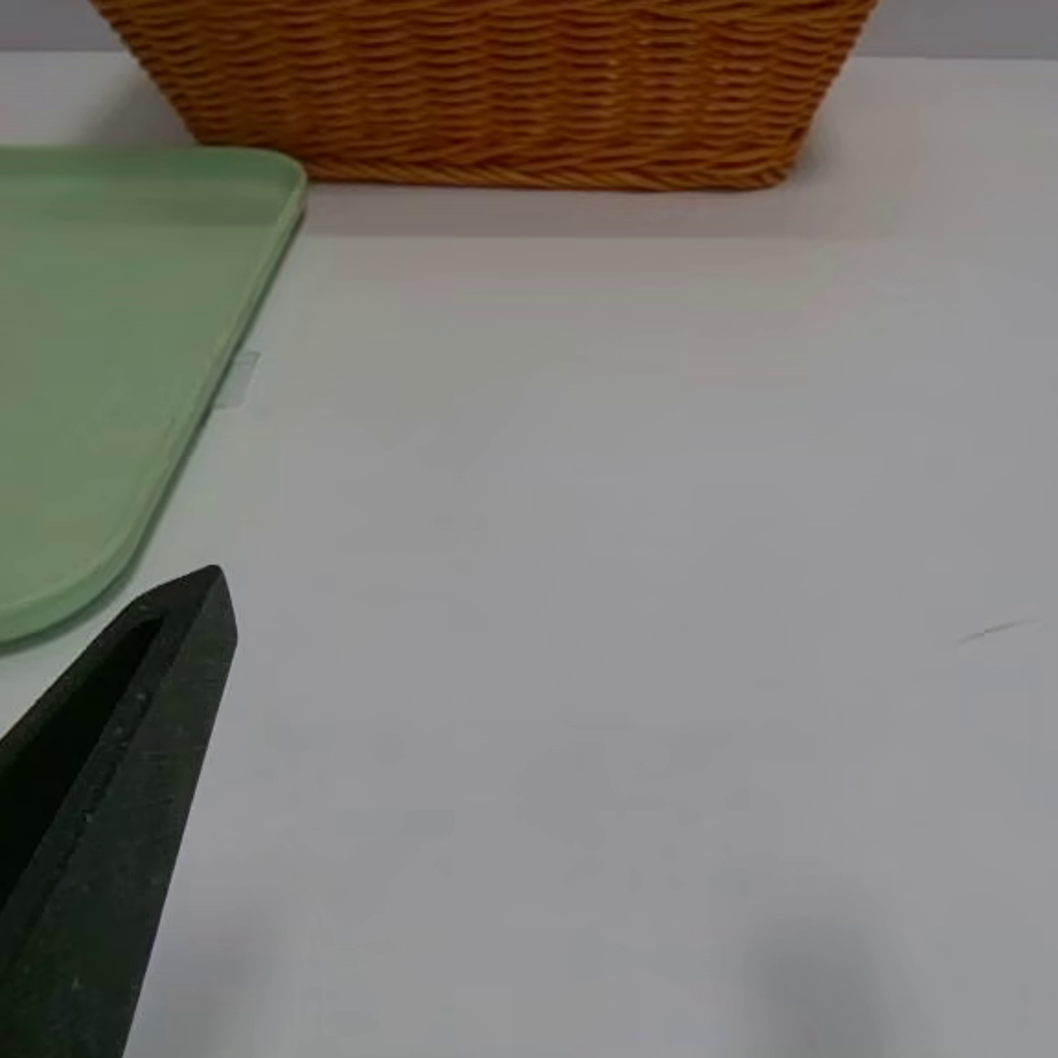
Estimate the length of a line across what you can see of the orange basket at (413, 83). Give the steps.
True size ≈ 23.5 cm
Edge pixels: (159, 87), (827, 87)
Apparent size = 827 - 159 = 668 px
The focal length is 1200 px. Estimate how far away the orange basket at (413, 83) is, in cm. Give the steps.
Distance from the camera = focal length · true size / apparent size = 1200 · 23.5 / 668 = 42.2 cm
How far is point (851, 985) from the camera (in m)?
0.20
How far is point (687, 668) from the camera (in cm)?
25.7
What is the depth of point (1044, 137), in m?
0.49
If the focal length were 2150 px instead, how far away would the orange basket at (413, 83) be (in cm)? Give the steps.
Distance from the camera = focal length · true size / apparent size = 2150 · 23.5 / 668 = 75.6 cm
